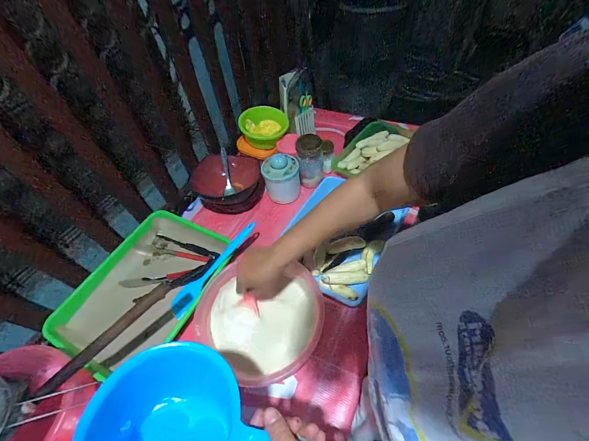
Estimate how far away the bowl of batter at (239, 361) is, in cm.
52.7
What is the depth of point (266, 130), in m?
0.754
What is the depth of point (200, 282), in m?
0.612
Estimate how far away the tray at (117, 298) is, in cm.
62.0
